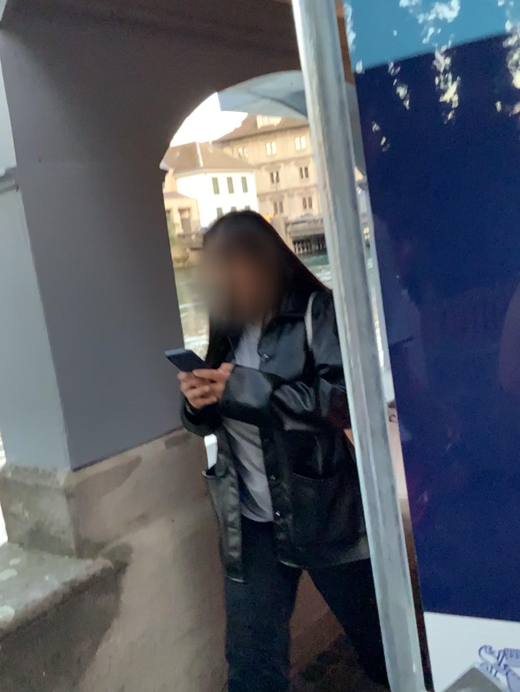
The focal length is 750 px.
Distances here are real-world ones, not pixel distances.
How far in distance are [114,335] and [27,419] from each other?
0.32m

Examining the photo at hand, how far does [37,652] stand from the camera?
1.74 m

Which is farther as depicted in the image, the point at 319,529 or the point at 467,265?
the point at 319,529

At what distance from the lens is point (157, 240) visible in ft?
7.16

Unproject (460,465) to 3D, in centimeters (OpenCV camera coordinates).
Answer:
(14, 8, 52)

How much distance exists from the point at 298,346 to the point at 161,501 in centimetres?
70

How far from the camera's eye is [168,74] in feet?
7.11

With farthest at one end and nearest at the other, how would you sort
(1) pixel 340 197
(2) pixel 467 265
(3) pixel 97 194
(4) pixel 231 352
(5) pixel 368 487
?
(3) pixel 97 194 > (4) pixel 231 352 > (5) pixel 368 487 > (1) pixel 340 197 > (2) pixel 467 265

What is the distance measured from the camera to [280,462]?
1.75 m

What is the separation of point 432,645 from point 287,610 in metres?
1.79

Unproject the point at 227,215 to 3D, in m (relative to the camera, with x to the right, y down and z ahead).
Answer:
(-0.07, -0.31, 1.77)

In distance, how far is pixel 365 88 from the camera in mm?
503

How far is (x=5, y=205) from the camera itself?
1.93 metres

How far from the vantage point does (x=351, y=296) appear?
54cm

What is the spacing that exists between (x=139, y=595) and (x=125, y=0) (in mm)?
1584

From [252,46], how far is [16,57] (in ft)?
2.85

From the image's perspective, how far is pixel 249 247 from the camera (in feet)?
5.73

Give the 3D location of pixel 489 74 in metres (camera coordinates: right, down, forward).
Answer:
(0.14, -0.17, 0.47)

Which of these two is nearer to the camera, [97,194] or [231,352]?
[231,352]

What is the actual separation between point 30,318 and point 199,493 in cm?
73

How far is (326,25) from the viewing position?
1.61 feet

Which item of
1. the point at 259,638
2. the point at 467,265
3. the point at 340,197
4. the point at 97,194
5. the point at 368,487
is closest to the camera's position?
the point at 467,265

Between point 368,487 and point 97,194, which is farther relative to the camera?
point 97,194
